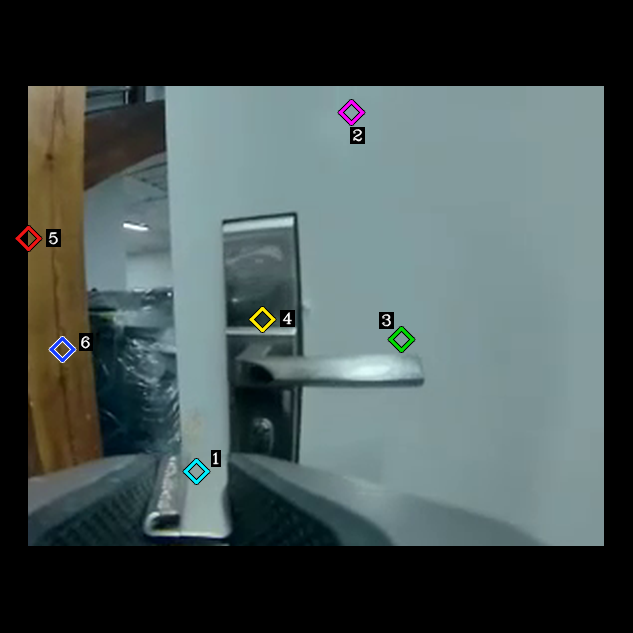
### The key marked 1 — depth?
3.9 inches

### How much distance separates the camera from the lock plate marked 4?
10.3 inches

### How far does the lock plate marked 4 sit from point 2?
7.8 inches

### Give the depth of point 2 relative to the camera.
9.6 inches

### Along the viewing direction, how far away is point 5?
12.3 inches

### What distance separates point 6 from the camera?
15.3 inches

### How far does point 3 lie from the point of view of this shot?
10.3 inches

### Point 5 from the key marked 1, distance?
19.0 inches

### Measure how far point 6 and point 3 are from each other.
20.1 inches

